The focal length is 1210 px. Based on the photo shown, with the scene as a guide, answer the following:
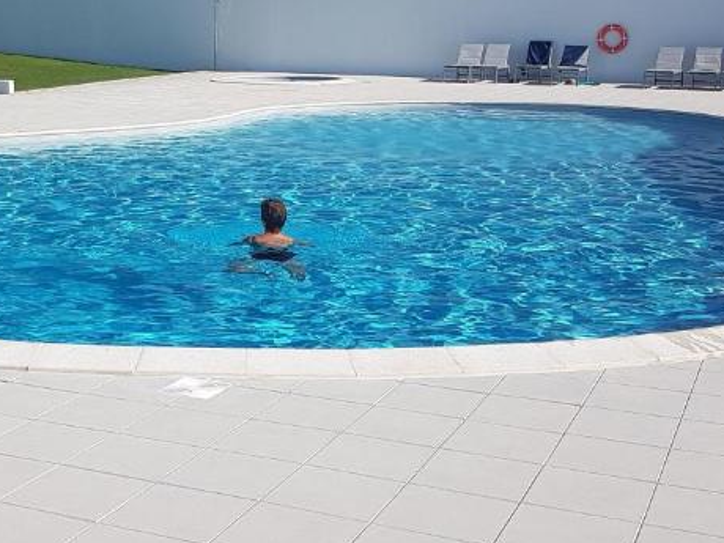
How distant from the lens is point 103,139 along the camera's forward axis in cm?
1620

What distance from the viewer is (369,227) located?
38.2 ft

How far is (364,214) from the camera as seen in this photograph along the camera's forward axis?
1219cm

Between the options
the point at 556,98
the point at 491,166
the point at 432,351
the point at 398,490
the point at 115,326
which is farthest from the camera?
the point at 556,98

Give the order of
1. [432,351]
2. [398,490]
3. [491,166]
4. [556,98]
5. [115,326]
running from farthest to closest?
[556,98] > [491,166] > [115,326] > [432,351] > [398,490]

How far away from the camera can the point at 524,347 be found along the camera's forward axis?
671 centimetres

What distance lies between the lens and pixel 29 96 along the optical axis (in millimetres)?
20899

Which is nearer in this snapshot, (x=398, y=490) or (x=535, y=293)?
(x=398, y=490)

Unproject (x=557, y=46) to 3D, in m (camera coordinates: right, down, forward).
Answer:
(4.03, -4.66, 25.43)

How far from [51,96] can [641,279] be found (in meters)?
13.8

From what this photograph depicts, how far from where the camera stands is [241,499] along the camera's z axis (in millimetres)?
4574

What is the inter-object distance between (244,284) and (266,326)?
1055mm

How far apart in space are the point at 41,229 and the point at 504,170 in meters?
6.03

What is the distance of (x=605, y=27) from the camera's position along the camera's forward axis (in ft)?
82.5

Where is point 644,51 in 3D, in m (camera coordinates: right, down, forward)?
(5.64, -4.45, 24.99)

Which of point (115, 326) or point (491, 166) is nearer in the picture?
point (115, 326)

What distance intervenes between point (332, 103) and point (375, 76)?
5973 millimetres

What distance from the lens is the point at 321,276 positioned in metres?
9.92

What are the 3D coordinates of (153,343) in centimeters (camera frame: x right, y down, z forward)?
(-135, 48, 788)

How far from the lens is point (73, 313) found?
8.83m

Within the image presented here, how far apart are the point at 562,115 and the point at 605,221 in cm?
841

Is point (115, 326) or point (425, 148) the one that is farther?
point (425, 148)

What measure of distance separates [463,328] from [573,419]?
3.15 m
